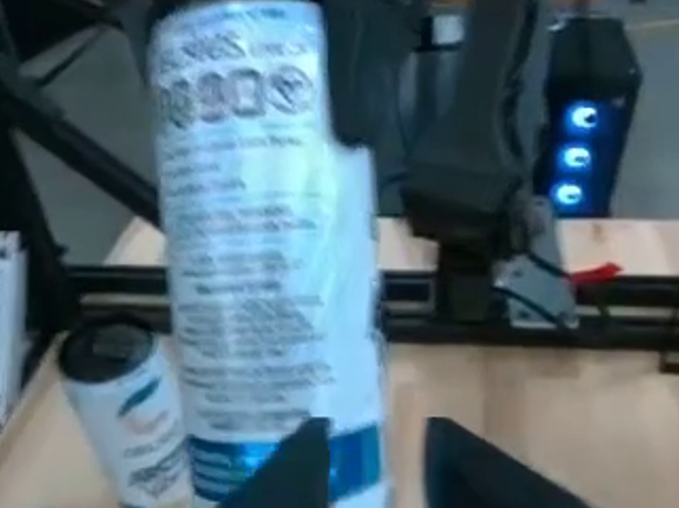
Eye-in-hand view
(1) Q: lateral offset of the Arctic Vibe can near (267, 189) from the end effector's fingertips. In cm, please.
Solution: left 2.5 cm
(2) So how far away from us is the Arctic Vibe can near (267, 189) in this picture, in cm?
Solution: about 16.2 cm
(3) Where is the Arctic Vibe can near (267, 189) vertically relative to where my hand is pointing, in the wrist camera image, in cm?
Solution: up 3.1 cm
